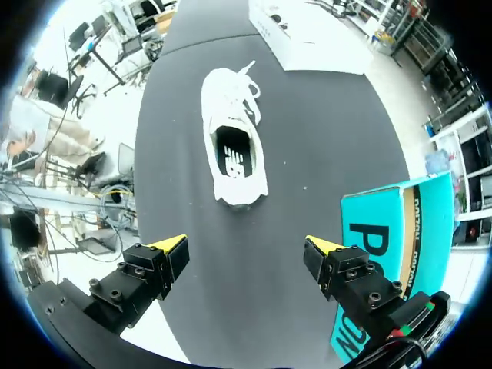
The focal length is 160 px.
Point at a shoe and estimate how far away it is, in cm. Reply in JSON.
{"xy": [233, 144], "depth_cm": 26.5}
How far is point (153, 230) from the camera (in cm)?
28.3
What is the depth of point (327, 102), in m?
0.326
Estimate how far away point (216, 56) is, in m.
0.358
